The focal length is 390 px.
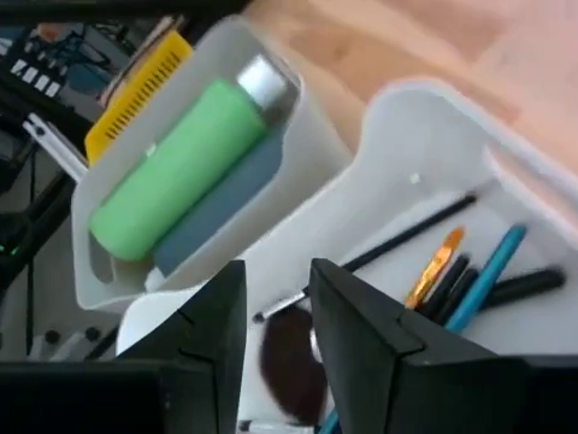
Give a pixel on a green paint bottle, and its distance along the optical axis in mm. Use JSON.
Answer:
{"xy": [181, 169], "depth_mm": 245}

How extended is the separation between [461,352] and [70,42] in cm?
164.6

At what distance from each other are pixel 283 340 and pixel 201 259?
0.067 meters

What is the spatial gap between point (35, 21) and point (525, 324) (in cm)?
44.9

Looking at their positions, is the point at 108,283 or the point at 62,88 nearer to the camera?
the point at 108,283

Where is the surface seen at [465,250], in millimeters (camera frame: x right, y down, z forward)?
(85, 16, 201)

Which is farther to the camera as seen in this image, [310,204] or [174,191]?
[174,191]

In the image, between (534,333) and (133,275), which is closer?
(534,333)

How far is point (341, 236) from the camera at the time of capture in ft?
0.730

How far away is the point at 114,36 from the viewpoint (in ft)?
4.420

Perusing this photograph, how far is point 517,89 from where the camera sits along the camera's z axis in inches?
8.95

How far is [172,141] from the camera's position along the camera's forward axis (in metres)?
0.243

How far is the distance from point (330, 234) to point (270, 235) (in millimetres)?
34

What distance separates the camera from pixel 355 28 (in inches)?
12.68

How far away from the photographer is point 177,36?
36.8 cm

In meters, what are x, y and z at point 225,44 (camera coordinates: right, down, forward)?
(-0.046, -0.124, 0.279)

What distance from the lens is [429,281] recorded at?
0.192m

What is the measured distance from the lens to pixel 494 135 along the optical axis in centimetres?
14.4
